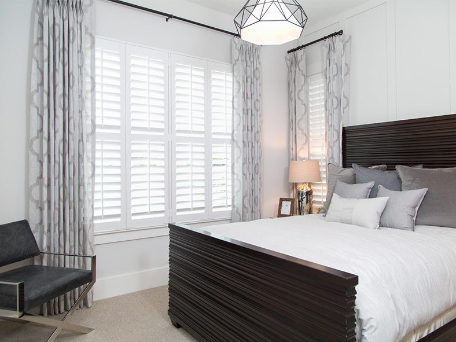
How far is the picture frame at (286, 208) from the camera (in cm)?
421.9
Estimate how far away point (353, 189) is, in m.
2.90
